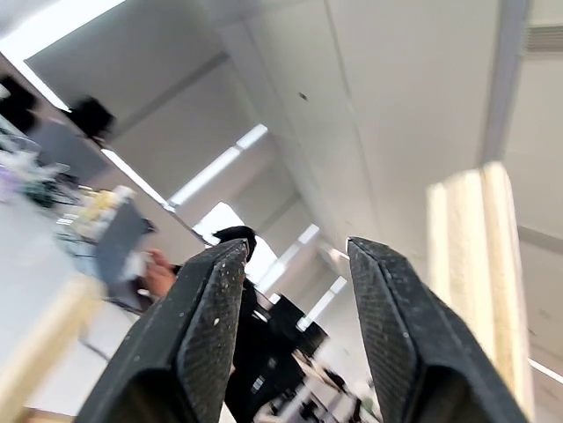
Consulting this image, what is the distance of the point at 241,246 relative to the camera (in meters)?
0.093

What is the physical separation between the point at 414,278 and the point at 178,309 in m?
0.057

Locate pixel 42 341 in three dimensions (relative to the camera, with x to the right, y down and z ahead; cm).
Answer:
(-17.5, 7.9, 18.7)

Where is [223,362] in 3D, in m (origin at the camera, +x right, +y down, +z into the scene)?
(-0.018, 0.036, 0.072)

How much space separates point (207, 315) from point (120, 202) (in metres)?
1.025

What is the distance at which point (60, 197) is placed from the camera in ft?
3.264

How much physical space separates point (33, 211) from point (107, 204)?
0.644ft

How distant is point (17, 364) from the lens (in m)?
0.180

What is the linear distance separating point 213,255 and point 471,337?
6.7cm

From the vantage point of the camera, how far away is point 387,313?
0.207ft

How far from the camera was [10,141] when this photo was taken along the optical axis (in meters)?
0.983

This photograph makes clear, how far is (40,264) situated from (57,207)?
43.6cm

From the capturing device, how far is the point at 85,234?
36.61 inches

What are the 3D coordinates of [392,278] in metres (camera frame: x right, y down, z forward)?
(0.025, 0.012, 0.066)

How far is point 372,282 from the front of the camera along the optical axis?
0.238 feet

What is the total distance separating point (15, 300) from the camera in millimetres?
473

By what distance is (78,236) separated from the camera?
912 mm
